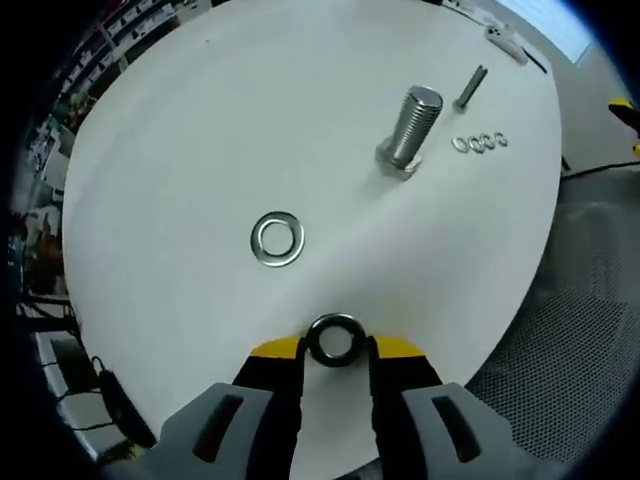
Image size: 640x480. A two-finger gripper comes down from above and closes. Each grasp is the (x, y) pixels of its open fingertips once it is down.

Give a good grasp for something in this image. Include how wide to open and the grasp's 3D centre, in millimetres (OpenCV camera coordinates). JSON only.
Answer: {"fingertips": [[388, 113], [434, 148]], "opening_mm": 36, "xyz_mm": [47, -68, 108]}

